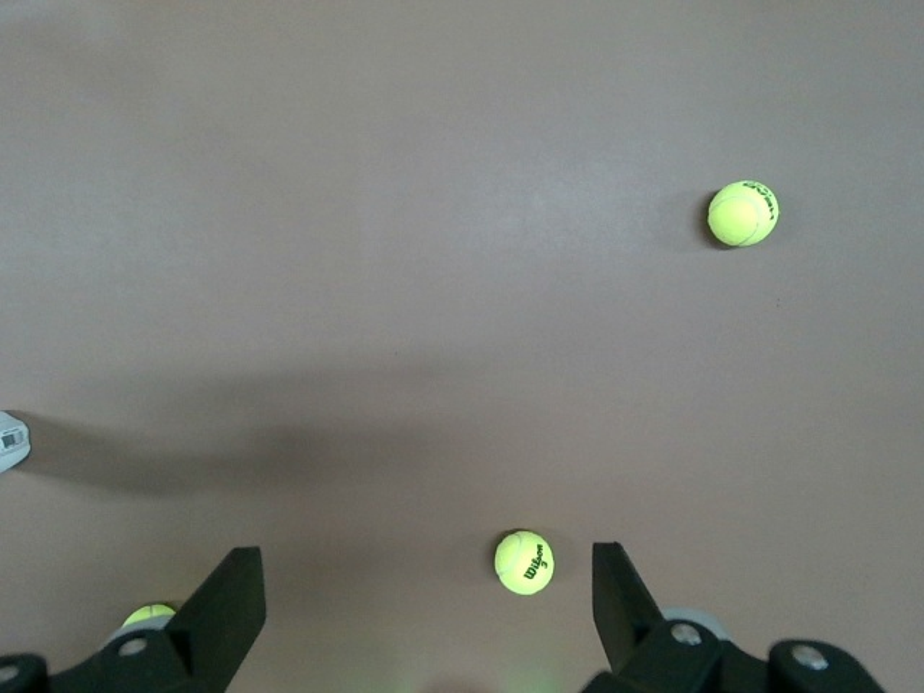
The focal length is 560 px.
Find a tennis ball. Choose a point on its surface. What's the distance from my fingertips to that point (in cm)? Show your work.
Where the fingertips would meet: at (428, 552), depth ≈ 16.4 cm
Tennis ball: at (524, 563), depth ≈ 62.1 cm
Forward = object depth - fingertip depth = 62.1 - 16.4 = 45.7 cm
Right of the fingertips ≈ 7.7 cm
Down from the fingertips ≈ 18.0 cm
Total distance = sqrt(forward^2 + right^2 + down^2) = sqrt(45.7^2 + 7.7^2 + 18.0^2) = 49.7 cm
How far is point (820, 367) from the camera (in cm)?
63.8
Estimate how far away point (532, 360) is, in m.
0.647
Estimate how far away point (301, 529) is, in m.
0.684
